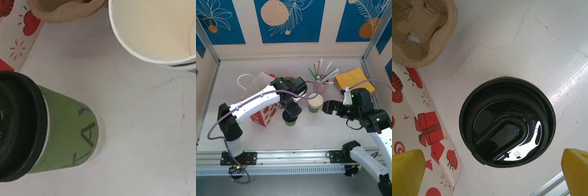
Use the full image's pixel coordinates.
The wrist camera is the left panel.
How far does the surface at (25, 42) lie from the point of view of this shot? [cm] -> It's about 45.1 centimeters away.
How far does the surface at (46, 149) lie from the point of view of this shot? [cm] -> Estimated at 30.6 centimeters.
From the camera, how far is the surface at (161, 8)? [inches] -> 11.5 inches or so.
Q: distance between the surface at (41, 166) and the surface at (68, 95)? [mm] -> About 123 millimeters, straight-line.
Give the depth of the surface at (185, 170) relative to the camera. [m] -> Estimated at 0.341 meters.
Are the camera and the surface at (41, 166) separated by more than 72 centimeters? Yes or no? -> No
